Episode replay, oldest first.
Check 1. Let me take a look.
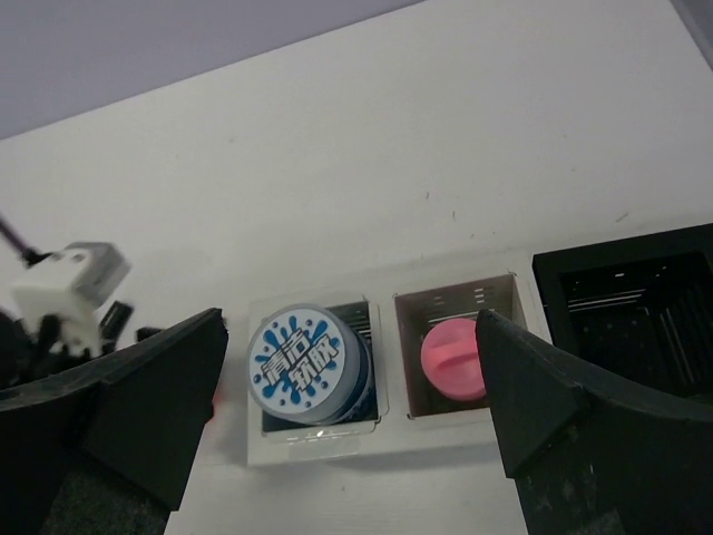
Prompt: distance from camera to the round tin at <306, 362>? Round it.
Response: ~9 inches

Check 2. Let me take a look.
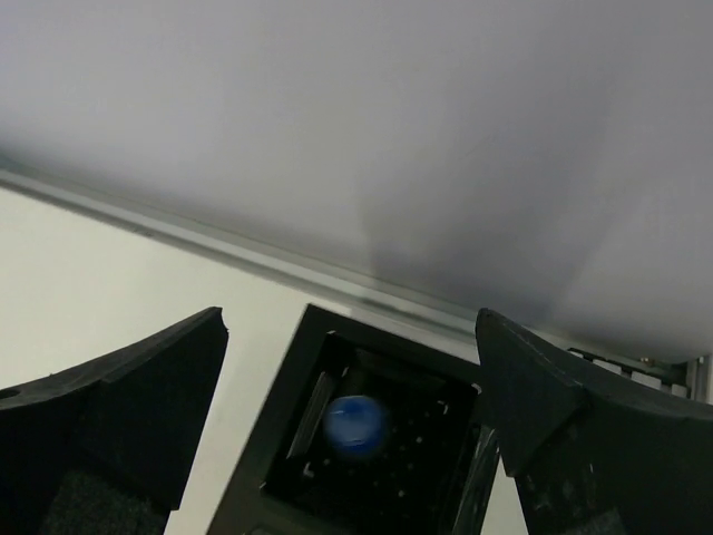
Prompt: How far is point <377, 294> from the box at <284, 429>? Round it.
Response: ~8 inches

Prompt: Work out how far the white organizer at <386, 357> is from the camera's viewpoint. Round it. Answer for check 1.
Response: ~10 inches

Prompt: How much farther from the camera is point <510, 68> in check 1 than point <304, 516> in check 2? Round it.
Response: 12 inches

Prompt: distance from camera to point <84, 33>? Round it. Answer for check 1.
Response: ~22 inches

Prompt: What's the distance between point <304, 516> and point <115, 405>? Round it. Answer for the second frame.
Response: ~5 inches

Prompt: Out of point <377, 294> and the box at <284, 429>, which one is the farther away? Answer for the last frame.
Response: Point <377, 294>

